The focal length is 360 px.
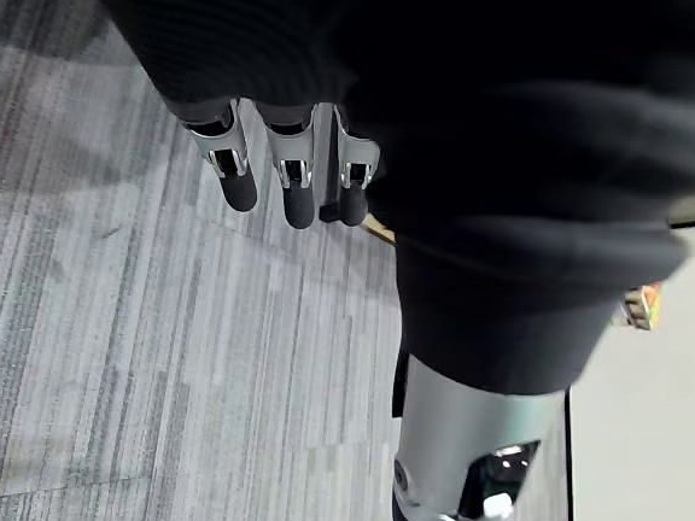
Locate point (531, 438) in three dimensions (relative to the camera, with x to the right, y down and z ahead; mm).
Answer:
(32, 31, 60)

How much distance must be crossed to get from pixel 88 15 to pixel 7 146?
267mm

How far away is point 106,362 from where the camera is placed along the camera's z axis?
1.974 ft

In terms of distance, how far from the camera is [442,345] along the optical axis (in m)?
0.061

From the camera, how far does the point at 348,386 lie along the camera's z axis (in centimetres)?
99.7

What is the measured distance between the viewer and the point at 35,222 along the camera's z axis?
0.560 metres

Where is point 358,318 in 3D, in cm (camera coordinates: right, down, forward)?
(3.5, 17.2, 106.1)

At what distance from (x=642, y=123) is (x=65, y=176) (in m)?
0.731

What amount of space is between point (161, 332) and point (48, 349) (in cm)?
15.2

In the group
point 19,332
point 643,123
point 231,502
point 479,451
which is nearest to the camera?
point 643,123

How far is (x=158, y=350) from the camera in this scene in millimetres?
658

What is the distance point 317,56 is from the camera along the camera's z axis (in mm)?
62

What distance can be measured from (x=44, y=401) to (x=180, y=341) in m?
0.199

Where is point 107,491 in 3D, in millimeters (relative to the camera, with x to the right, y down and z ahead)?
(-370, 359, 581)

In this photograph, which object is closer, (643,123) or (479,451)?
(643,123)

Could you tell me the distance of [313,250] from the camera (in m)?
0.957

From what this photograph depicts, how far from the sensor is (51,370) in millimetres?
551

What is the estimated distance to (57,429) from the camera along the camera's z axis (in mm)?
547

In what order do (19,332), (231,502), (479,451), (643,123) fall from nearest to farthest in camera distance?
(643,123), (479,451), (19,332), (231,502)

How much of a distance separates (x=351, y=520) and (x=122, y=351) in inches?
29.09

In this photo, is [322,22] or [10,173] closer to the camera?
[322,22]

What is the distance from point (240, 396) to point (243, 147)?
715 mm
